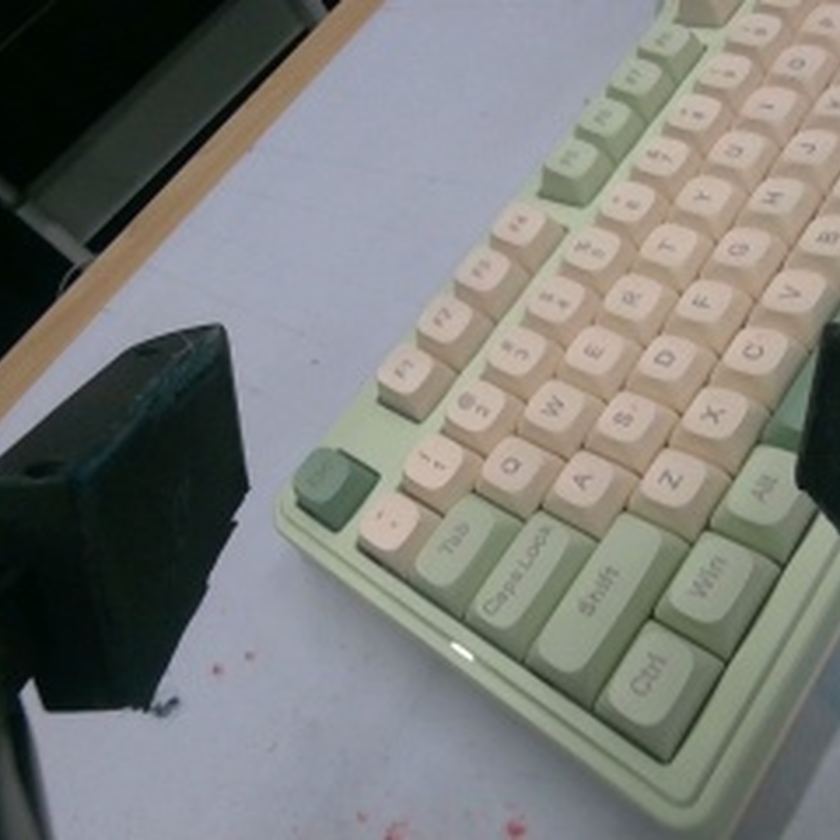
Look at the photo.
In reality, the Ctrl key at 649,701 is 1.6 cm wide.
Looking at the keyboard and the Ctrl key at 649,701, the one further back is the keyboard.
